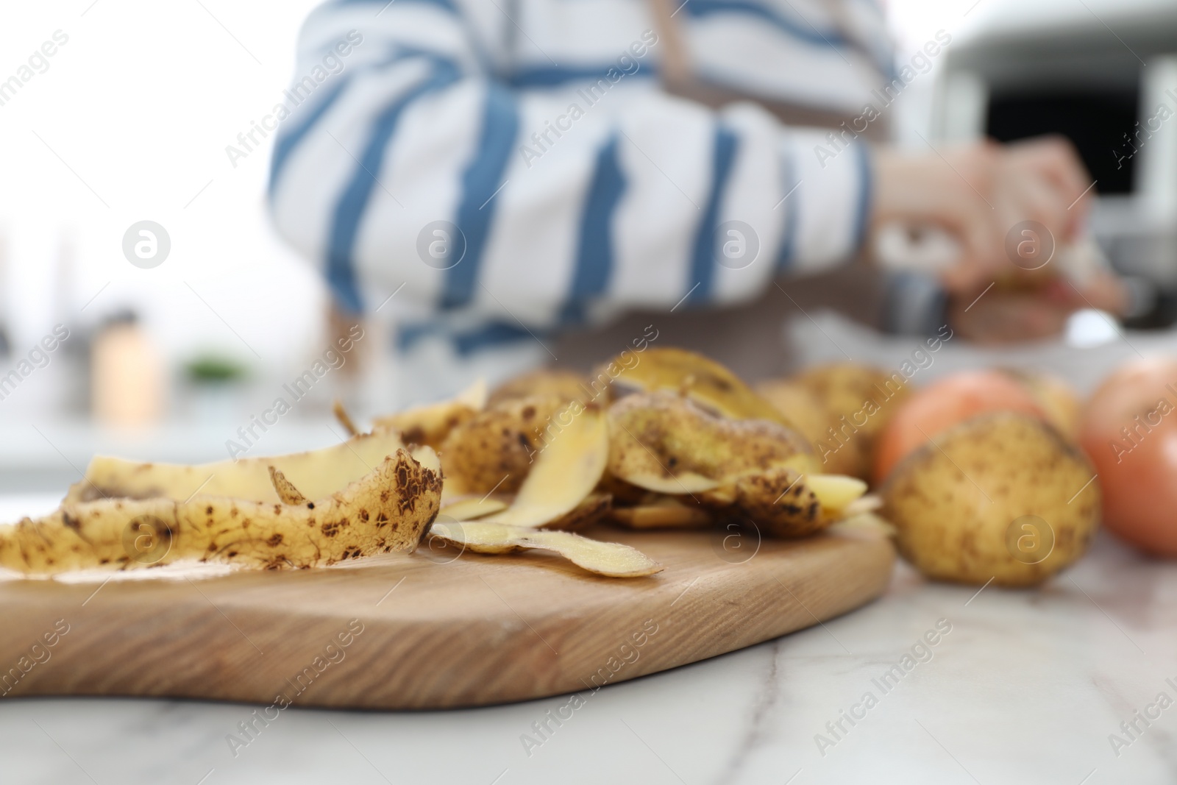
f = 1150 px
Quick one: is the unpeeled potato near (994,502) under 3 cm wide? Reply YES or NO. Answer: NO
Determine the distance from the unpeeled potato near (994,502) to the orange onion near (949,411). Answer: Roughly 7.3 cm
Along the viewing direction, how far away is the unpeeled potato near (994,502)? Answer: Roughly 34.2 cm
